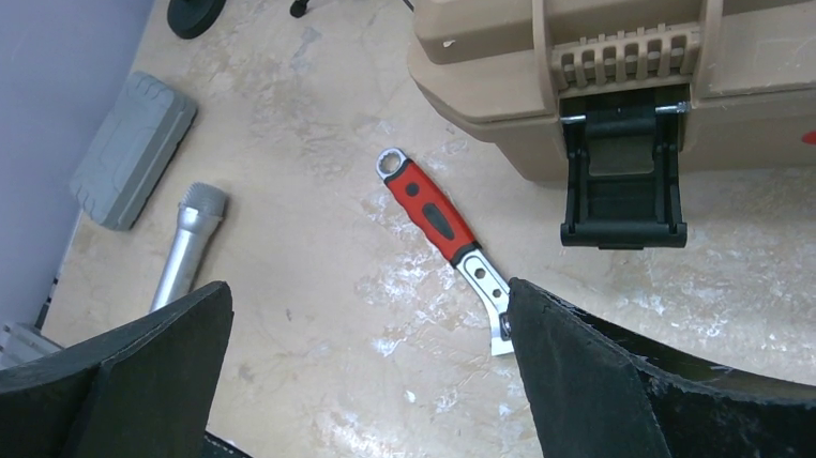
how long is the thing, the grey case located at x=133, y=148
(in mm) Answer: Maybe 198mm.
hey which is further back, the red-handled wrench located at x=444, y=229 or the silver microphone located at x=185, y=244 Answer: It would be the silver microphone.
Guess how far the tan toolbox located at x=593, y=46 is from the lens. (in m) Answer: Approximately 0.180m.
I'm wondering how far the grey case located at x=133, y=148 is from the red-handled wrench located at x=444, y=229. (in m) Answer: Somewhere around 0.426m.
